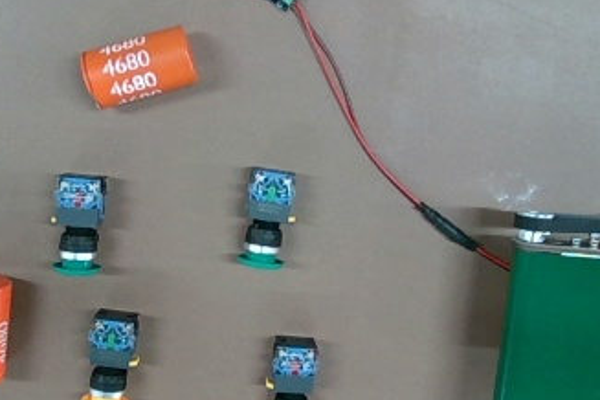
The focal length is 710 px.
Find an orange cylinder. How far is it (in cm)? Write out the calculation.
Position in the image: (134, 68)
Edges: (84, 82), (191, 54)
Apparent span = √((191 - 84)² + (82 - 54)²) = 111 px
Actual span ≈ 8.1 cm
Distance from the camera = focal length × actual span / apparent span = 710 × 8.1 / 111 = 51.8 cm
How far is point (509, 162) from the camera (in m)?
0.580
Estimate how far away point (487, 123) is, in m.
0.575
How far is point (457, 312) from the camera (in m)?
0.595
